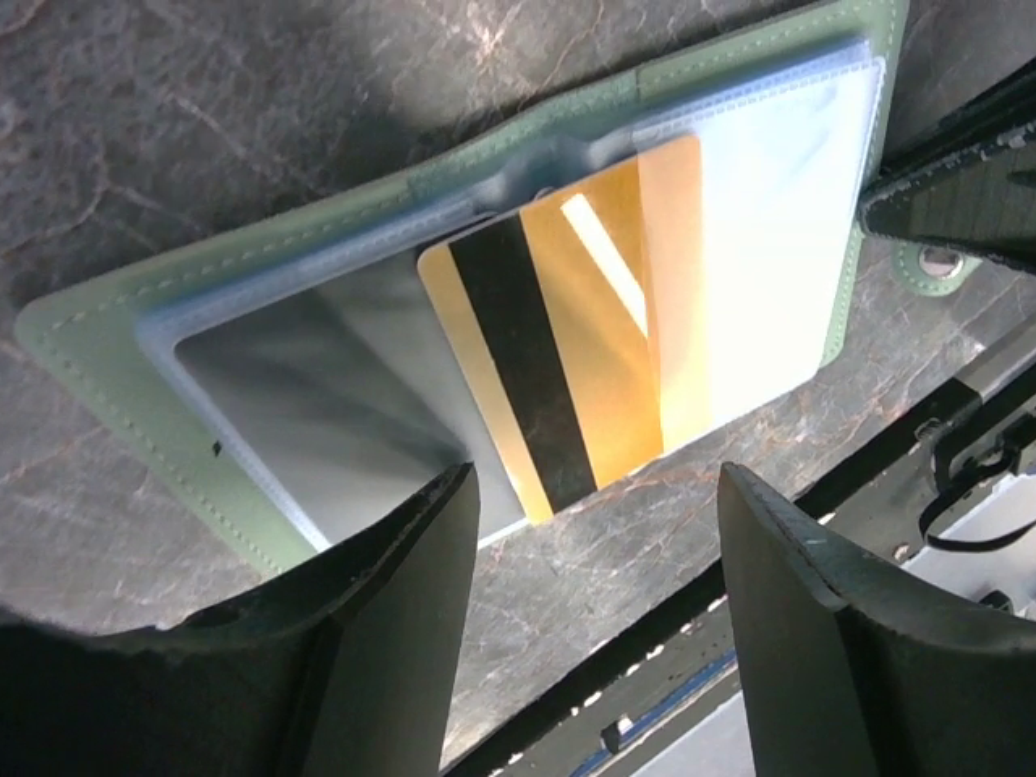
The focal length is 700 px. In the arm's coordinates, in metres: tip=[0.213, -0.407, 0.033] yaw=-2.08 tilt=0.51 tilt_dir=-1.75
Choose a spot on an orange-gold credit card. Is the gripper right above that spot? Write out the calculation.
Orange-gold credit card: pixel (564, 287)
Going straight down, the gripper lands at: (567, 435)
Gap right in the image: about 0.000 m
Gap up in the image: about 0.039 m
Image right, in the arm's axes = (cos(yaw), sin(yaw)) = (cos(-2.08), sin(-2.08)) = (-0.487, -0.873)
Image up, in the arm's axes = (-sin(yaw), cos(yaw)) = (0.873, -0.487)
Move = gap right * image right + gap up * image up = 0.000 * (-0.487, -0.873) + 0.039 * (0.873, -0.487) = (0.034, -0.019) m
Target = tip + move = (0.213, -0.407) + (0.034, -0.019) = (0.247, -0.426) m
Distance to move = sqrt(0.034^2 + (-0.019)^2) = 0.039 m
Lined up (within 0.02 m)? 0.039 >= 0.02, so no
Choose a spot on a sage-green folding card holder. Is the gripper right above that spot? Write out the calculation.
Sage-green folding card holder: pixel (93, 327)
Going straight down, the gripper lands at: (567, 435)
Gap right in the image: about -0.074 m
Gap up in the image: about 0.050 m
Image right, in the arm's axes = (cos(yaw), sin(yaw)) = (cos(-2.08), sin(-2.08)) = (-0.487, -0.873)
Image up, in the arm's axes = (-sin(yaw), cos(yaw)) = (0.873, -0.487)
Move = gap right * image right + gap up * image up = -0.074 * (-0.487, -0.873) + 0.050 * (0.873, -0.487) = (0.080, 0.040) m
Target = tip + move = (0.213, -0.407) + (0.080, 0.040) = (0.293, -0.367) m
Distance to move = sqrt(0.080^2 + 0.040^2) = 0.089 m
Lined up (within 0.02 m)? 0.089 >= 0.02, so no
